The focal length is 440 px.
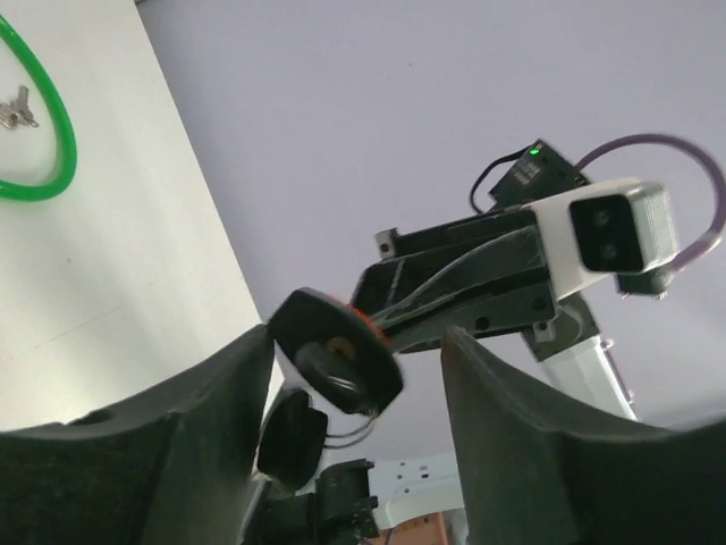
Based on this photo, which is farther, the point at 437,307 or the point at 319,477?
the point at 319,477

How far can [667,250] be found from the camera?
0.21m

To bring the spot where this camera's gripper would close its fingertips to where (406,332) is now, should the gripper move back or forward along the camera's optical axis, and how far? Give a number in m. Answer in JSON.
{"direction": "forward", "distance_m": 0.066}

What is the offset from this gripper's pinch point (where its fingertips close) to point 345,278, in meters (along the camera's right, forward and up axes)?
(-0.033, 0.655, 0.018)

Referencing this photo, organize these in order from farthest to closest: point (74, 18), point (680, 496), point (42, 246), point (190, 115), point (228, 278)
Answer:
1. point (190, 115)
2. point (228, 278)
3. point (74, 18)
4. point (42, 246)
5. point (680, 496)

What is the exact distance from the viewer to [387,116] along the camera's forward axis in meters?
0.74

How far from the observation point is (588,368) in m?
0.39

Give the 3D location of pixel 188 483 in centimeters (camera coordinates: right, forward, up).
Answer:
(-3.1, 7.6, -3.5)

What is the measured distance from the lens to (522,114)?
72.3 cm

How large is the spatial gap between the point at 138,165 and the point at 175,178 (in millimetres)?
83

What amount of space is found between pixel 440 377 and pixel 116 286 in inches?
22.99

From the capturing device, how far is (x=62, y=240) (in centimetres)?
37.9

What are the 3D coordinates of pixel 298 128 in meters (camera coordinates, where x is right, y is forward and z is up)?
(-0.114, 0.751, 0.255)

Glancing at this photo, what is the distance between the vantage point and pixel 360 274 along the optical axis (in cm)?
80.0

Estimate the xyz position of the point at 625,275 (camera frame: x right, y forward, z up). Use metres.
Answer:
(0.135, 0.226, 0.002)

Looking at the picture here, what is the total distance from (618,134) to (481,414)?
78.2cm

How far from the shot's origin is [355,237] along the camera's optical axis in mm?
787

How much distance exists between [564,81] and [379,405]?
0.74 m

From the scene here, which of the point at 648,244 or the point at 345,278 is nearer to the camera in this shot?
the point at 648,244

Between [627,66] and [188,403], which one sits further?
[627,66]

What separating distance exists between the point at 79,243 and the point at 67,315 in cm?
7.5

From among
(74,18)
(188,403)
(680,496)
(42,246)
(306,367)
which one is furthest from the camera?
(74,18)

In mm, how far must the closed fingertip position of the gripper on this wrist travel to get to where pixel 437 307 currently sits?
85

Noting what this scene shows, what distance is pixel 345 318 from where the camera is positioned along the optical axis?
0.14 metres

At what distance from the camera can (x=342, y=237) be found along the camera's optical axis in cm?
78.9

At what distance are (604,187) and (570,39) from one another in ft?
2.00

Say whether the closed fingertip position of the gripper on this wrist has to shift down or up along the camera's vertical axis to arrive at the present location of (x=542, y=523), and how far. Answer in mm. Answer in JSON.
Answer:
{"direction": "down", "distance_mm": 19}
